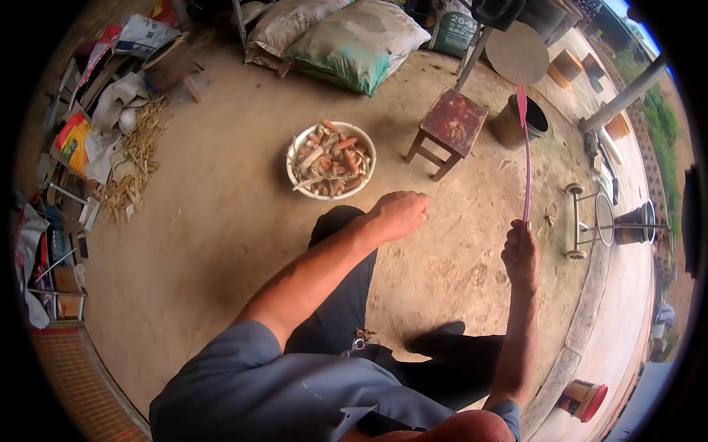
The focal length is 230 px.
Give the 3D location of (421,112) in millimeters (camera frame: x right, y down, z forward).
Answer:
(340, -566, 1037)

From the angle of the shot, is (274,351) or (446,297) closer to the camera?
(274,351)

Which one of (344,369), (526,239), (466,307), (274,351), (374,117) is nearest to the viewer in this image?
(274,351)

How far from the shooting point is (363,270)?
1.353 ft

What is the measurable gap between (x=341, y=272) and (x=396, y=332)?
655 millimetres

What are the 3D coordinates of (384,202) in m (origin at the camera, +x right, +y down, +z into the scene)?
(0.052, -0.036, 0.405)

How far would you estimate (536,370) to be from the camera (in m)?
0.810

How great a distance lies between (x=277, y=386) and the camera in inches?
7.55

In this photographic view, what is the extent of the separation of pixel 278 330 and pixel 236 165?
0.888 meters

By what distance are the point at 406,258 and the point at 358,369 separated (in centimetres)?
62.0

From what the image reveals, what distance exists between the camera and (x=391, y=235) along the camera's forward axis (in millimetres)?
355

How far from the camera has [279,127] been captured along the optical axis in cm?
99.9

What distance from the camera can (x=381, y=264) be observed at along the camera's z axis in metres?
0.892

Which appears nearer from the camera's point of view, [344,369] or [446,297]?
[344,369]

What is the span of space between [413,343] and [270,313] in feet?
2.269

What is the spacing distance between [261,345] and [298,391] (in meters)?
0.078

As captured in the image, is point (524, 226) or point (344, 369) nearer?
point (344, 369)

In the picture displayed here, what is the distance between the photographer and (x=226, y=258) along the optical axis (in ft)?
2.855

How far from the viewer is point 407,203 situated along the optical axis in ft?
1.251

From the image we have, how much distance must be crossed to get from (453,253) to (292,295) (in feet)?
2.602

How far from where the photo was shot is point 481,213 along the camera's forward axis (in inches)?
37.67

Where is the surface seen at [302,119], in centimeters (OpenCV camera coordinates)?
(-25.9, -50.2, 101.0)

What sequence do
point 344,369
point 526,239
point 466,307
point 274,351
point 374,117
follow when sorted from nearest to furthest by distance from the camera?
point 274,351 < point 344,369 < point 526,239 < point 466,307 < point 374,117
